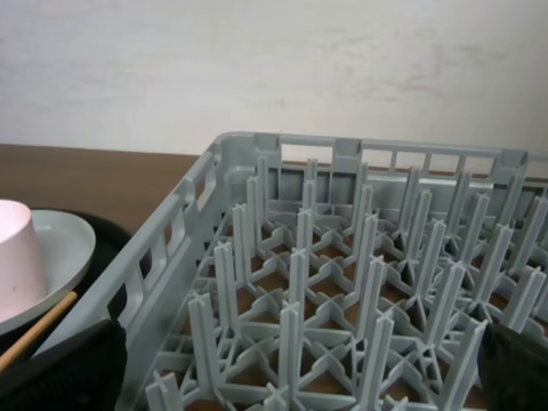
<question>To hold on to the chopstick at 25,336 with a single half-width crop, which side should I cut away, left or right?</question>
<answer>right</answer>
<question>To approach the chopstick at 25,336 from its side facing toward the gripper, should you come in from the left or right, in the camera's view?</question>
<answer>right</answer>
